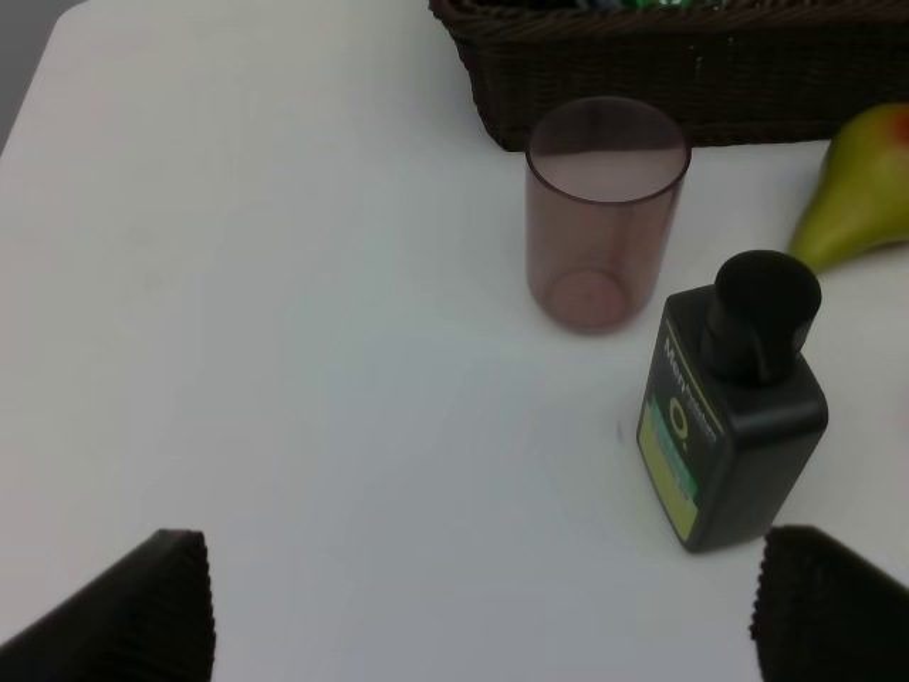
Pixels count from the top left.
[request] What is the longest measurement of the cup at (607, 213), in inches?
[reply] I'd put the cup at (607, 213) at 4.1 inches.
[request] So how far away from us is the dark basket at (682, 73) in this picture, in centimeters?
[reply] The camera is 42.8 centimeters from the dark basket at (682, 73).
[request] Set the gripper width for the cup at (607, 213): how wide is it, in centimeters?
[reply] Somewhere near 6.2 centimeters.
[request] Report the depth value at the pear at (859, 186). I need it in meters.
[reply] I'd say 0.399 meters.
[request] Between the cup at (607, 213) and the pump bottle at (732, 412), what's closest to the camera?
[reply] The nearer one is the pump bottle.
